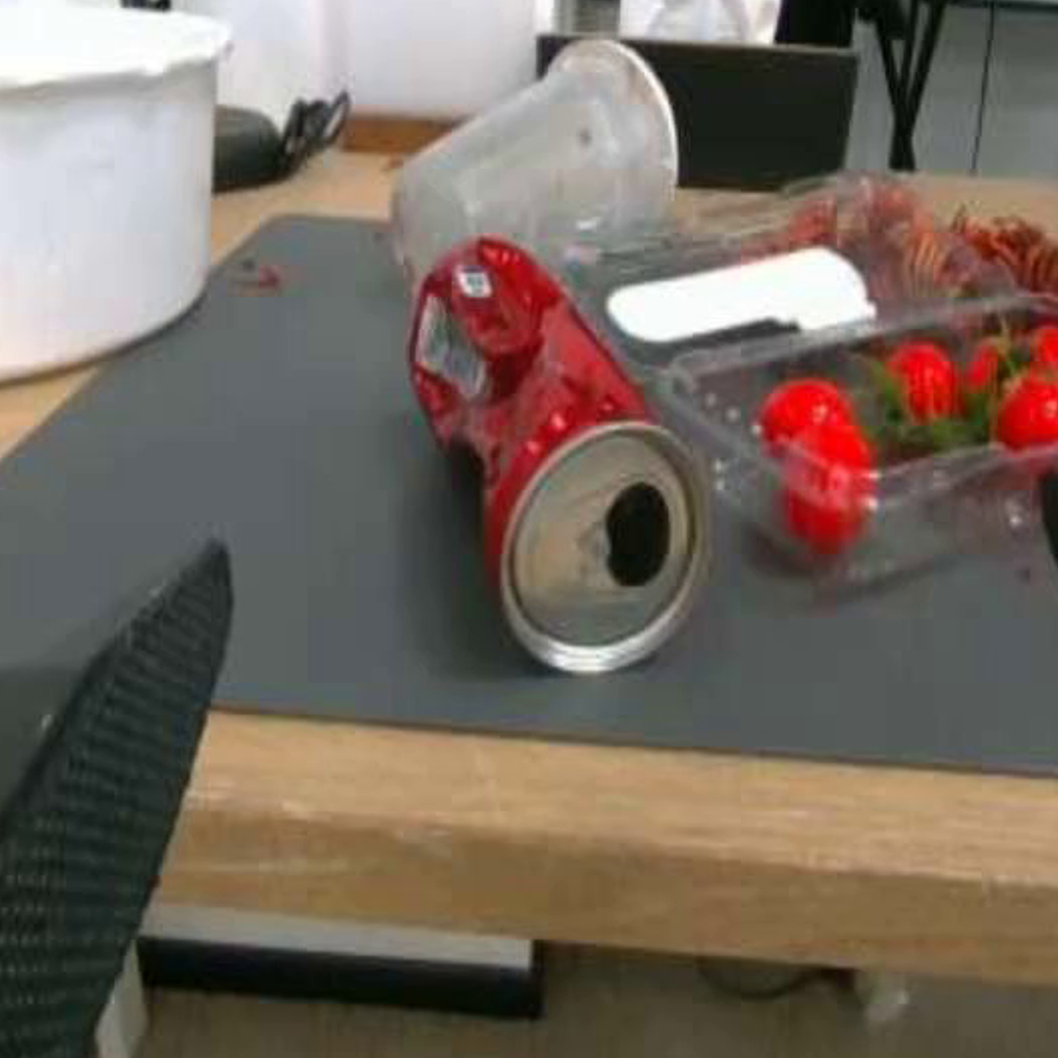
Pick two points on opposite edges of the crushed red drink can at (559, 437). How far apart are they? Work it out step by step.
Physical span: about 13.2 cm
Opposite edges: (479, 239), (647, 654)
Span in the image = sqrt((647 - 479)^2 + (654 - 239)^2) = 448 px
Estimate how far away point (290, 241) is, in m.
0.557
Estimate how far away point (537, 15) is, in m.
0.768
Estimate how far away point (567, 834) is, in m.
0.206
